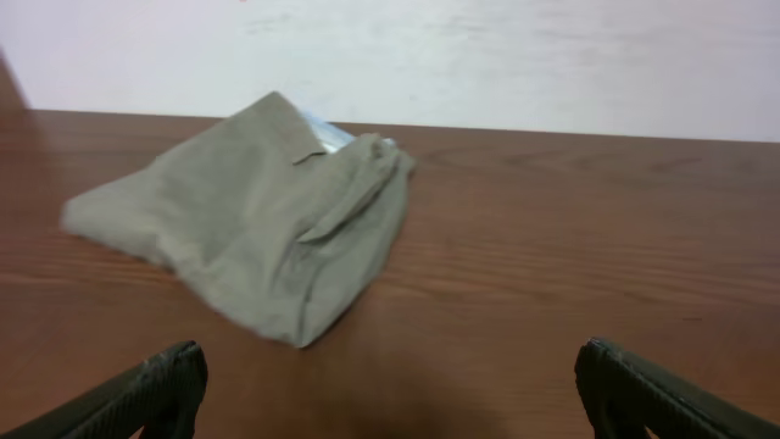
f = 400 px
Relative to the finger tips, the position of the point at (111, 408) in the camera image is lower.
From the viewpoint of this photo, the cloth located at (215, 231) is 32 centimetres away.
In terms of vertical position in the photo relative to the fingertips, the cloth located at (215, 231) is further up.
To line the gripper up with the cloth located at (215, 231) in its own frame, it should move 14 centimetres to the left and 8 centimetres down.
